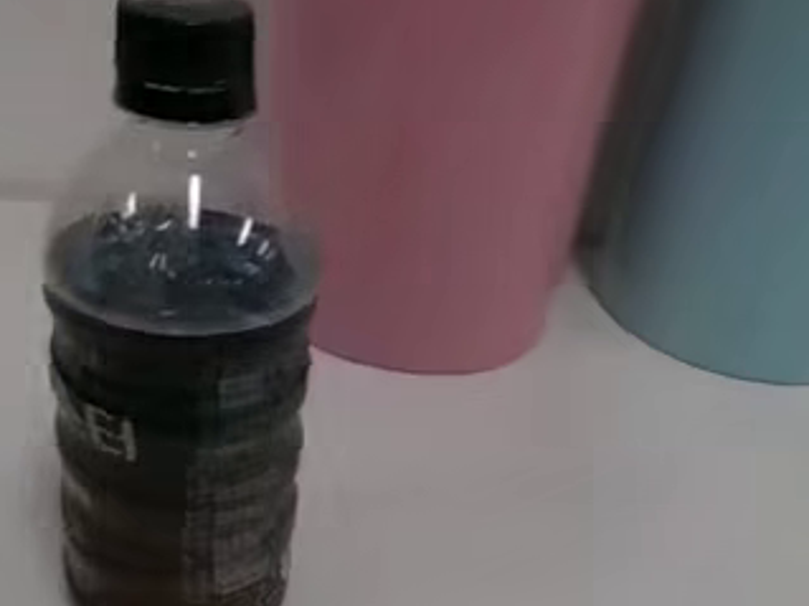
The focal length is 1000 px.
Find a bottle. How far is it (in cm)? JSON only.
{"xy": [178, 346], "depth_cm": 23.1}
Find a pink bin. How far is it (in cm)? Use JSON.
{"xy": [460, 54], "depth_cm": 36.9}
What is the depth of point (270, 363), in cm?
24.6
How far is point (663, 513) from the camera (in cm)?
39.8
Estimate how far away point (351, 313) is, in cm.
44.3
